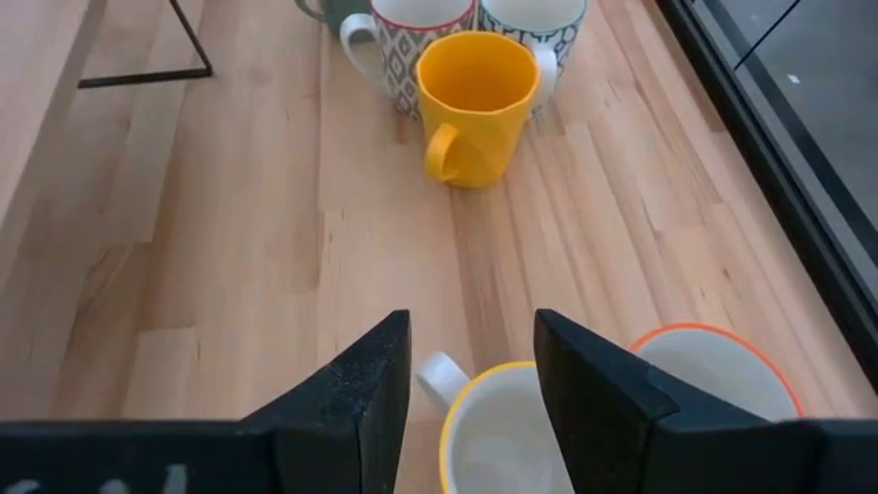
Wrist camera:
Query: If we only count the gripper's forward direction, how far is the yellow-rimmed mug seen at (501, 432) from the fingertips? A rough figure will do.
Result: The yellow-rimmed mug seen at (501, 432): 78 mm.
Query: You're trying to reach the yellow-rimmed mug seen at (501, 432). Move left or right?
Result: Right for the yellow-rimmed mug seen at (501, 432).
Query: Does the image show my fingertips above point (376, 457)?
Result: Yes.
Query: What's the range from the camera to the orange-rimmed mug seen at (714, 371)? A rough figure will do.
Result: It's 228 mm away.
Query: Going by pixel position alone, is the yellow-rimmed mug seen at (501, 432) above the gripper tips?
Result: No.
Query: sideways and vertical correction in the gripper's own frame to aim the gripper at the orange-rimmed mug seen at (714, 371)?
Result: In the gripper's frame, pointing the fingers straight at the orange-rimmed mug seen at (714, 371) calls for a shift of 131 mm to the right and 84 mm down.
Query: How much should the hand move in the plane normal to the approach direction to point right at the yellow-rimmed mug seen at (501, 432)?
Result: Aligning the claw with the yellow-rimmed mug seen at (501, 432) in gripper coordinates takes 20 mm to the right and 107 mm down.
